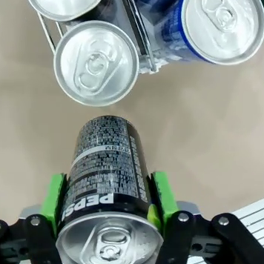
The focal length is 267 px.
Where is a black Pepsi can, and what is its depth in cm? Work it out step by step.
Pixel: (103, 179)
Edge pixels: (64, 196), (150, 196)
Span in pixels = 150 - 64 = 86 px
True span ≈ 4.1 cm
Distance = focal length * true span / span in pixels = 267 * 4.1 / 86 = 12.7 cm
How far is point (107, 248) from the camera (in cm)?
10.1
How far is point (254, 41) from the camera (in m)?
0.136
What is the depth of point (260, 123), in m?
0.291
